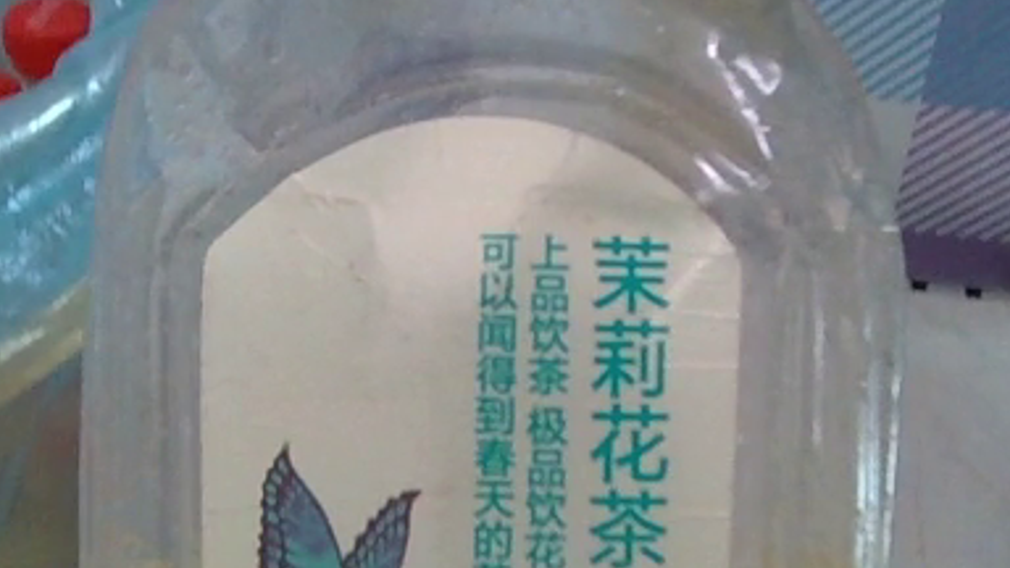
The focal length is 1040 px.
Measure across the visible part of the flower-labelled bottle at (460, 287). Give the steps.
Actual span: about 5.0 cm
Edges: (96, 278), (893, 298)
Span in pixels = sqrt((893 - 96)^2 + (298 - 278)^2) = 797 px
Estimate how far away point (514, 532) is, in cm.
5.8
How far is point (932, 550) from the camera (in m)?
0.443
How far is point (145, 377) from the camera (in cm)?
6.2
